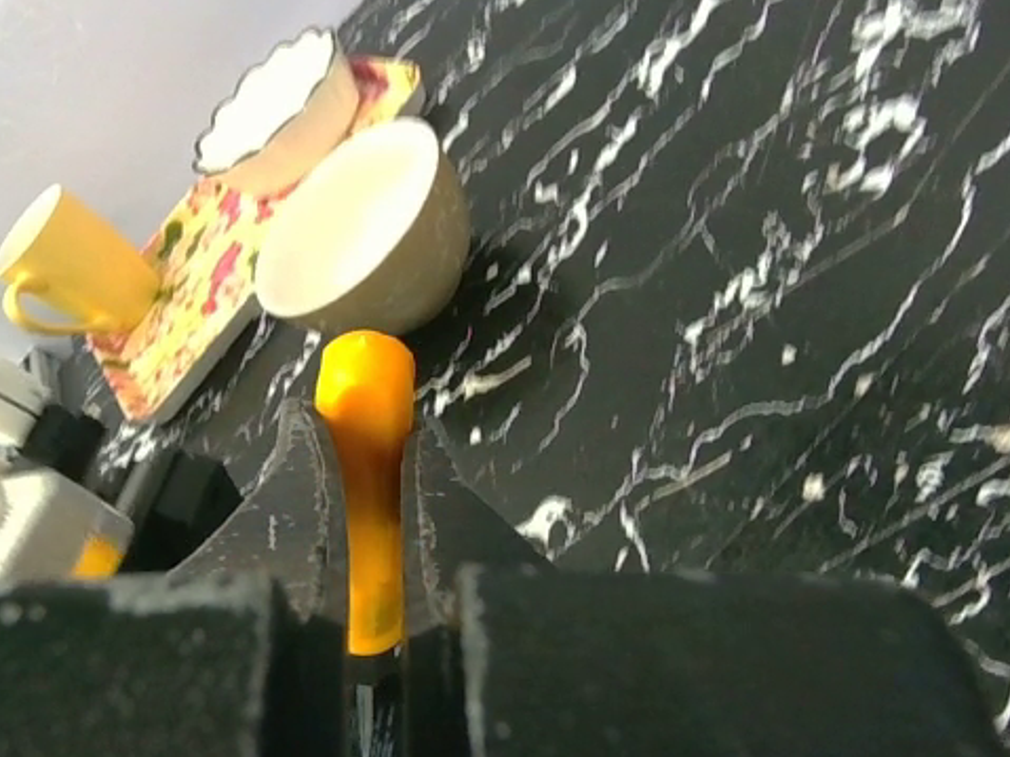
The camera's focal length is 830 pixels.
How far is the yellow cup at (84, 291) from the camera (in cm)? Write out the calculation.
Actual size ≈ 11.6 cm
Edges: (10, 232), (130, 328)
Size in the image = sqrt((130 - 10)^2 + (328 - 232)^2) = 154 px
Distance from the camera = focal length * actual size / size in the image = 830 * 11.6 / 154 = 62.5 cm
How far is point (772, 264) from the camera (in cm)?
29.6
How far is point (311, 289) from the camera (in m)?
0.417
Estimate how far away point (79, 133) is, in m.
0.722
